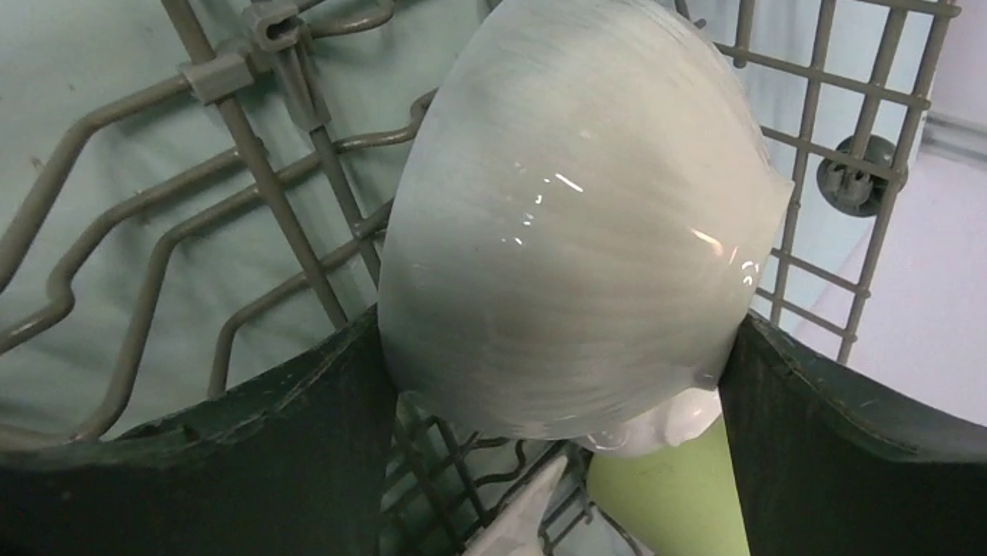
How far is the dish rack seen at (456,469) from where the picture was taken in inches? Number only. 10
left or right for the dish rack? left
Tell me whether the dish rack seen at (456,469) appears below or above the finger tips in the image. below
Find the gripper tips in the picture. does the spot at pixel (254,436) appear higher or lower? lower
